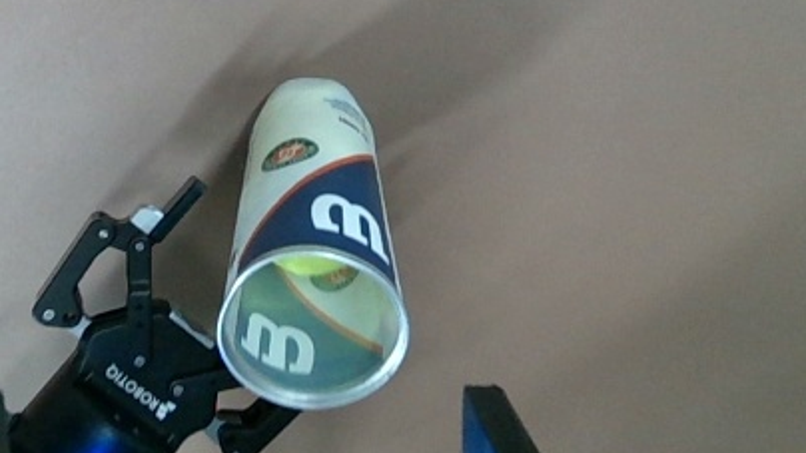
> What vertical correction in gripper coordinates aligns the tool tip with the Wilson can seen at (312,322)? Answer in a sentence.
For the arm to point straight at the Wilson can seen at (312,322), its up/down shift in the gripper's frame is 4.0 cm down.
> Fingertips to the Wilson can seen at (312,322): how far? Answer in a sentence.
From the fingertips, the distance to the Wilson can comes to 15.5 cm.
